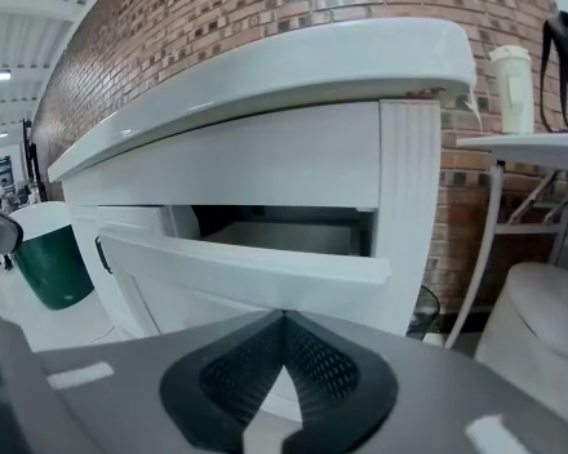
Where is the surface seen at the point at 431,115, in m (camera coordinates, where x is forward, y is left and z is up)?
(0.116, -0.115, 0.085)

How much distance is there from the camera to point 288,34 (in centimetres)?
10.3

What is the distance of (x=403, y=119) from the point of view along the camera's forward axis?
0.125m

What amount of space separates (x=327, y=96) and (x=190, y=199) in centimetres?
19.3

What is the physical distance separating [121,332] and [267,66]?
107.1cm

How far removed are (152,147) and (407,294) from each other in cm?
35.3

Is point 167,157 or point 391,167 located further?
point 167,157

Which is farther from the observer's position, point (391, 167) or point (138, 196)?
point (138, 196)

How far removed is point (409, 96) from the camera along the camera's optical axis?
11.6cm

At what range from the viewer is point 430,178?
134mm

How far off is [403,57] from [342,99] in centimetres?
5.7

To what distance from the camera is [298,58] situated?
0.353ft

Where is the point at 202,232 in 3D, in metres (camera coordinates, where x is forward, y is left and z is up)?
(0.350, 0.153, -0.012)

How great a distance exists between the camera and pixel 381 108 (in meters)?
0.128

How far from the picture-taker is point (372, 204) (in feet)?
0.522

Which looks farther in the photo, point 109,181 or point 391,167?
point 109,181

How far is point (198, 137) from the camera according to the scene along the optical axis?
0.193 meters

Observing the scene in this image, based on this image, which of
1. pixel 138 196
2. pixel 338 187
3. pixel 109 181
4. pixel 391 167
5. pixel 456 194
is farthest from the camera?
pixel 456 194

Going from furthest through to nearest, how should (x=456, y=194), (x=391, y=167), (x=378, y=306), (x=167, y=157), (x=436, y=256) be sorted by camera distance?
(x=436, y=256) → (x=456, y=194) → (x=167, y=157) → (x=391, y=167) → (x=378, y=306)

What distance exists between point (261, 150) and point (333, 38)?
4.35 inches

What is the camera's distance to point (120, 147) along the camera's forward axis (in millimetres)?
223

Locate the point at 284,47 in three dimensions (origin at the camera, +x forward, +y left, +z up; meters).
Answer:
(0.107, 0.000, 0.128)

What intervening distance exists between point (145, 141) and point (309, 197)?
229 millimetres
